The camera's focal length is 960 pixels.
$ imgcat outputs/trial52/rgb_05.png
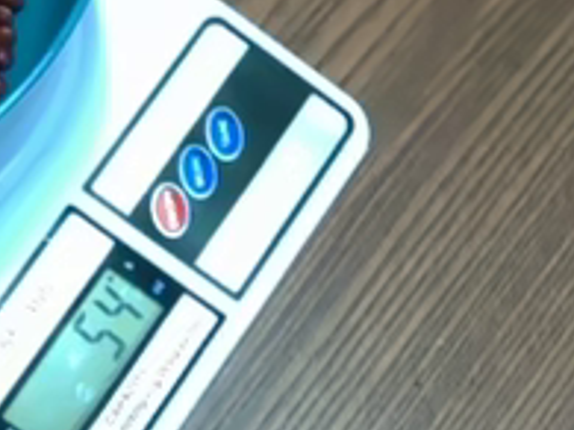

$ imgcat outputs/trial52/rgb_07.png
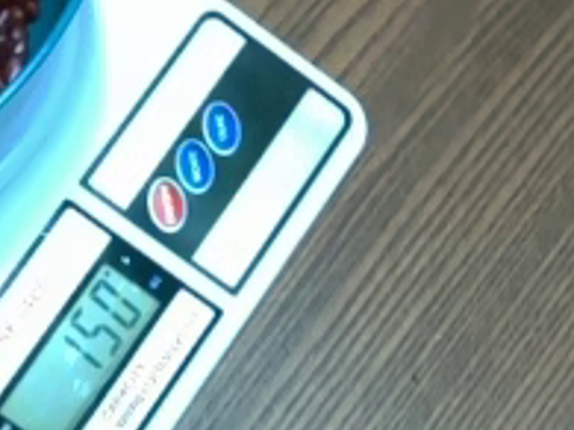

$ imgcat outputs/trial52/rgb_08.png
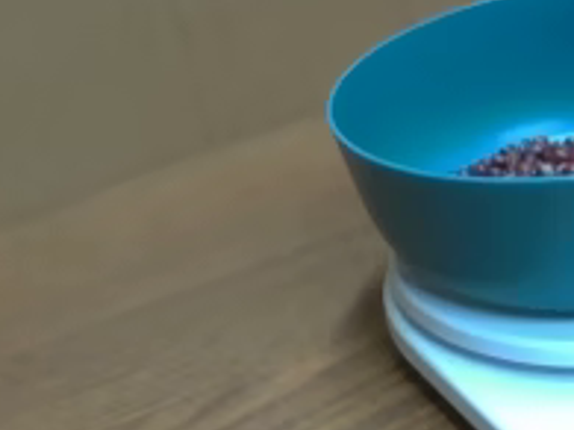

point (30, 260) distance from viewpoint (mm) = 543
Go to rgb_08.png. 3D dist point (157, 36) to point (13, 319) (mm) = 206
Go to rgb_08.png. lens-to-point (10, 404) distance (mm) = 416
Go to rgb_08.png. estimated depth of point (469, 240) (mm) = 318
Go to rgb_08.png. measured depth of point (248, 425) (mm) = 375
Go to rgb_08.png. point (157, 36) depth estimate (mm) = 594
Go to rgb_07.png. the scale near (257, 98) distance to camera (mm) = 292
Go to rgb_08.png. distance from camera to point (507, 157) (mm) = 422
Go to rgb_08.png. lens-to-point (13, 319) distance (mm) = 486
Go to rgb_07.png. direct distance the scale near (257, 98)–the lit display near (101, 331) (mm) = 84
